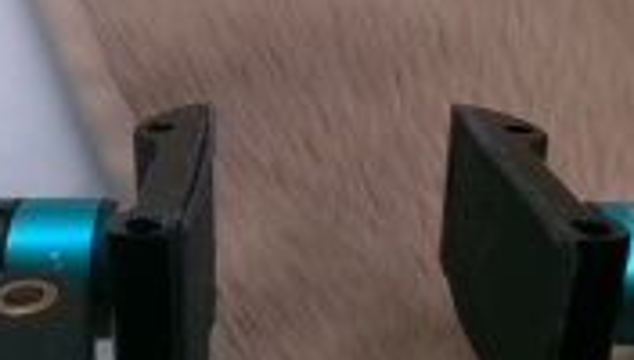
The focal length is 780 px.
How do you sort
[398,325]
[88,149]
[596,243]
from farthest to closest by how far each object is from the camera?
1. [88,149]
2. [398,325]
3. [596,243]

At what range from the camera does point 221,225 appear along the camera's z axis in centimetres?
10.3

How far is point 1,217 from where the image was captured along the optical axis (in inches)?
3.06

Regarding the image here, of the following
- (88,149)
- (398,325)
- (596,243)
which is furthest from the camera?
(88,149)

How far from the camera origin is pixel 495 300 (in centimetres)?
8.8

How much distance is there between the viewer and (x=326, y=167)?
0.111 meters

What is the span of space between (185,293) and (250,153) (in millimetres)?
40

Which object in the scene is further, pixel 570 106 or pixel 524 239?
pixel 570 106

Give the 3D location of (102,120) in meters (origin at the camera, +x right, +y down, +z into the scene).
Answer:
(-0.034, -0.010, 0.123)

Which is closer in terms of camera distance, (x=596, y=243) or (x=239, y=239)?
(x=596, y=243)

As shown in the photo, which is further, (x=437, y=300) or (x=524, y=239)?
(x=437, y=300)

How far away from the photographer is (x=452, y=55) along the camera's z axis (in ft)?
0.416

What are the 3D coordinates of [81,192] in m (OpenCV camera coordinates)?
(-0.037, 0.002, 0.120)

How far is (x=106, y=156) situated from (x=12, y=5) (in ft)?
0.114

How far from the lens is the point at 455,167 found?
99mm

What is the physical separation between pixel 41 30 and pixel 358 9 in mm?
54

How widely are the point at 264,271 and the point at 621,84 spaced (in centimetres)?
6.8

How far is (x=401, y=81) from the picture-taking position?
0.122 m

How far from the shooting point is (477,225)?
9.3cm

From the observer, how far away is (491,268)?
9.0 cm

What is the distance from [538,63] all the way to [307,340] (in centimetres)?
6.2

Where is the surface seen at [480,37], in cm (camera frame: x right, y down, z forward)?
(2.7, -2.4, 13.0)
